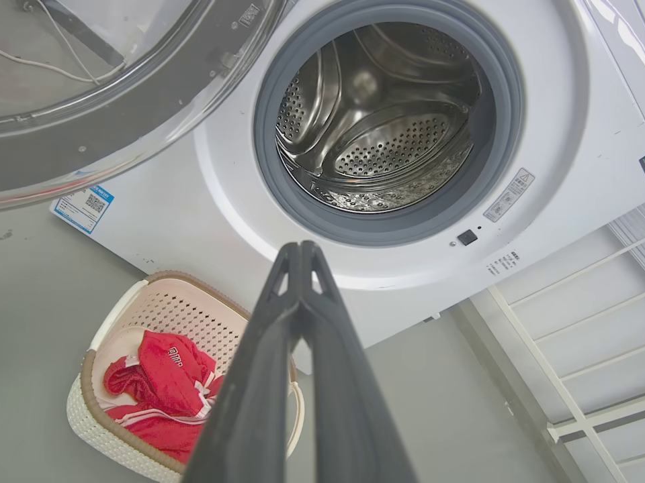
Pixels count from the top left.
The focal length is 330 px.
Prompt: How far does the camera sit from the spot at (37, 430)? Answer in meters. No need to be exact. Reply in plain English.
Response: From the lens, the spot at (37, 430) is about 0.39 m away.

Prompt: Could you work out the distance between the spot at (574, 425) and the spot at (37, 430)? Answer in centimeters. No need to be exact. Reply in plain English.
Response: The segment joining the spot at (574, 425) and the spot at (37, 430) has a length of 205 cm.

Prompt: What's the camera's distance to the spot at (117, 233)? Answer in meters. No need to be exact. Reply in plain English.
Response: The distance from the camera to the spot at (117, 233) is 0.54 m.

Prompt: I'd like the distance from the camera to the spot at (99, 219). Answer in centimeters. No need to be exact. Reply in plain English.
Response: The distance from the camera to the spot at (99, 219) is 52 cm.

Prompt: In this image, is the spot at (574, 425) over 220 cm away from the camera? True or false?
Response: false

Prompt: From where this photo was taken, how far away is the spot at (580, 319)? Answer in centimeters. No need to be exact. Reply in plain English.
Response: The estimated depth of the spot at (580, 319) from the camera is 162 cm.

